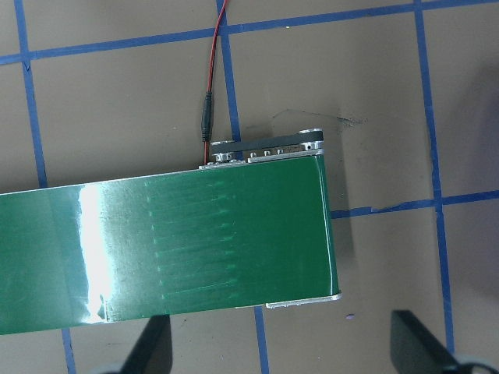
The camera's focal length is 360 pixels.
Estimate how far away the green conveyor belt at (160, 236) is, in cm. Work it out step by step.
Physical size ≈ 14.7 cm
Endpoints: (153, 176), (169, 313)
Size in the image = sqrt((169 - 153)^2 + (313 - 176)^2) = 138 px
Depth = focal length * physical size / size in the image = 360 * 14.7 / 138 = 38.3 cm
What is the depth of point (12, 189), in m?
0.443
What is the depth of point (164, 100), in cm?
43.9
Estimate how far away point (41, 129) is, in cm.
44.0
